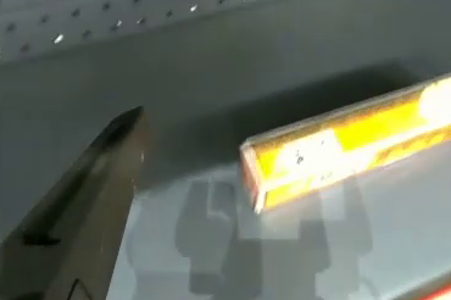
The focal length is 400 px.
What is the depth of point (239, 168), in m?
0.308
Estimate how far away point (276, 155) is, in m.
0.266
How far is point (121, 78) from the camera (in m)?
0.345
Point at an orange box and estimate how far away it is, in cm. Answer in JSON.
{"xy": [361, 149], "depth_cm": 27.3}
